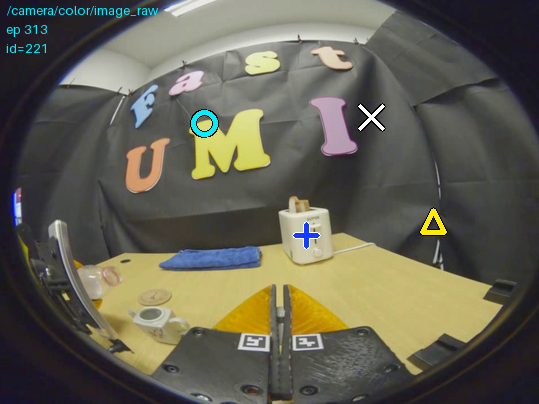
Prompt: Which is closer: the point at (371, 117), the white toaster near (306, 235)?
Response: the white toaster near (306, 235)

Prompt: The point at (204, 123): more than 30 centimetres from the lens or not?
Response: yes

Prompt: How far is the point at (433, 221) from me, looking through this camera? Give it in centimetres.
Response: 53.6 centimetres

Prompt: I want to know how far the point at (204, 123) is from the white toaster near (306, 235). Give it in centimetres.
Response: 74.3 centimetres

